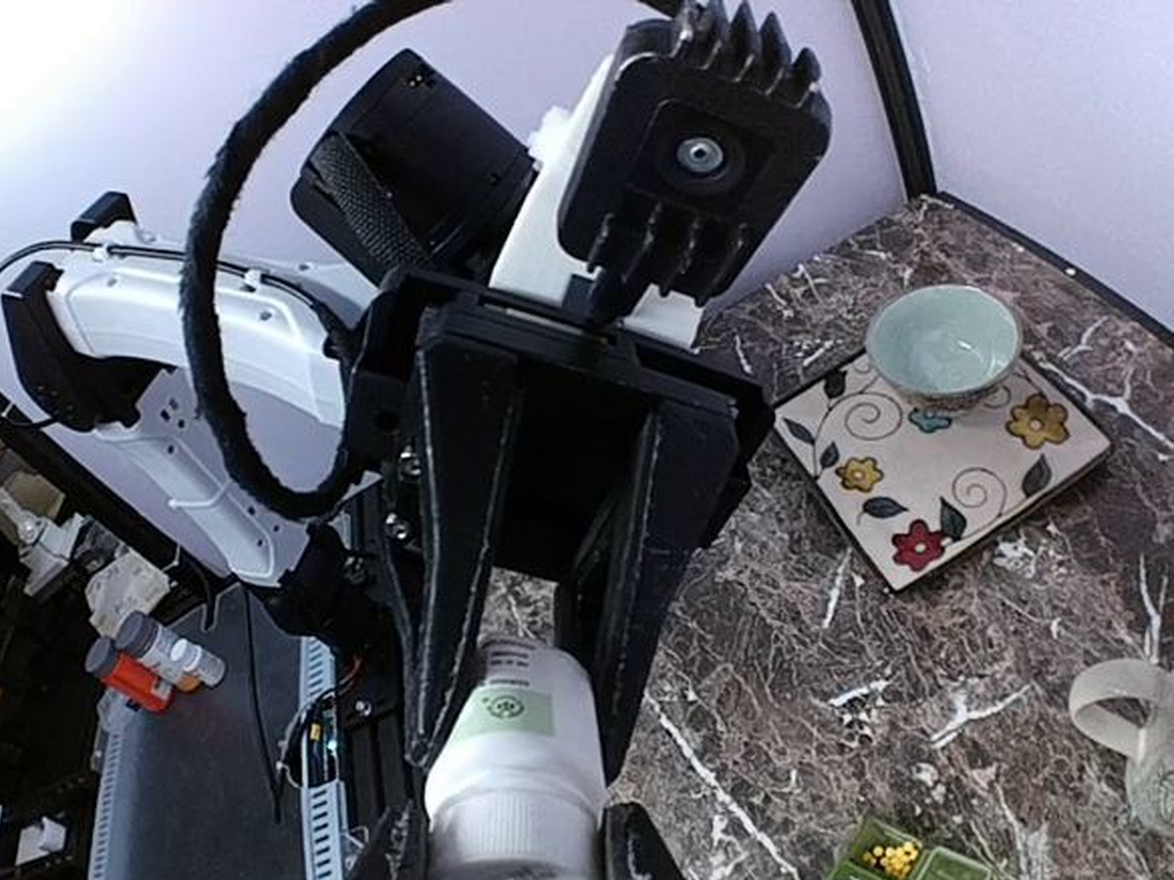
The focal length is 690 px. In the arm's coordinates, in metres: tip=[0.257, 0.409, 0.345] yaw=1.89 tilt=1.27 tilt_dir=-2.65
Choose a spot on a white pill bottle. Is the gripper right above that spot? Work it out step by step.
White pill bottle: at (518, 776)
Where the gripper would land: (513, 835)
Gap right in the image ≈ 0.006 m
Gap up in the image ≈ 0.005 m
Image right, in the arm's axes = (cos(yaw), sin(yaw)) = (cos(1.89), sin(1.89)) = (-0.314, 0.949)
Image up, in the arm's axes = (-sin(yaw), cos(yaw)) = (-0.949, -0.314)
Move = gap right · image right + gap up · image up = 0.006 · (-0.314, 0.949) + 0.005 · (-0.949, -0.314) = (-0.007, 0.004) m
Goal = tip + move = (0.257, 0.409) + (-0.007, 0.004) = (0.250, 0.413) m
Length of the move = √((-0.007)² + 0.004²) = 0.008 m
Lined up (within 0.02 m)? 0.008 < 0.02, so yes
